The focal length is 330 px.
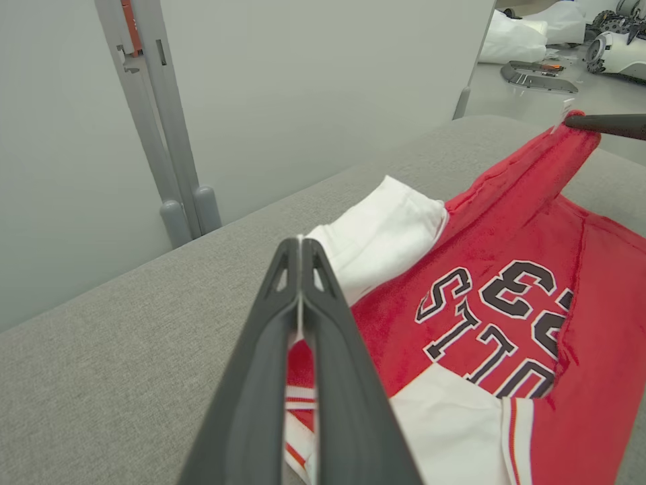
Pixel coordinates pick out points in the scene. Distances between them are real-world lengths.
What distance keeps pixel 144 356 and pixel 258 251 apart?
14.8cm

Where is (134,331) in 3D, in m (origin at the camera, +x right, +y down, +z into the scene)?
(-0.160, 0.076, 0.265)

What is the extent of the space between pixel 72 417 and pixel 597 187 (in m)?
0.65

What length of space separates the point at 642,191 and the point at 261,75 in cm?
61.1

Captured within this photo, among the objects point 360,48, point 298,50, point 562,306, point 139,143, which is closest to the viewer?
point 562,306

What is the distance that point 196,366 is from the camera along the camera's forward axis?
24.7 centimetres

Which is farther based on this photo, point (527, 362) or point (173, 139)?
point (173, 139)

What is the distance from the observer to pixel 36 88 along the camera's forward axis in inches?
14.37

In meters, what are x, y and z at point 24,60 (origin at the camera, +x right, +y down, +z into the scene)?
(-0.360, -0.221, 0.342)

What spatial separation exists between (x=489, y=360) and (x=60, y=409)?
322mm

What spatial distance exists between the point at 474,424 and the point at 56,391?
0.30 m

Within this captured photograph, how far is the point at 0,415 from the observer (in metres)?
0.21

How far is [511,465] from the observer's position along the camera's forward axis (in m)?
0.22

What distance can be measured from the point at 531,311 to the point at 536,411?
92 millimetres

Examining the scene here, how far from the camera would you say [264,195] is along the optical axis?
2.388ft

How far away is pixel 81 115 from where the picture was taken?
1.361 feet

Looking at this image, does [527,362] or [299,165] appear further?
[299,165]

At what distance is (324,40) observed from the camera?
23.47 inches

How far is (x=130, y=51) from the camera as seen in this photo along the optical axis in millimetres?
412

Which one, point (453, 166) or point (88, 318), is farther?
point (453, 166)

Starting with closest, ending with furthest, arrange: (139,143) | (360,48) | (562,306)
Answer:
(562,306)
(139,143)
(360,48)

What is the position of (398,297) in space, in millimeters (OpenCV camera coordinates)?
(68, 49, 307)

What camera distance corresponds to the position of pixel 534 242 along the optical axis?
1.239 ft
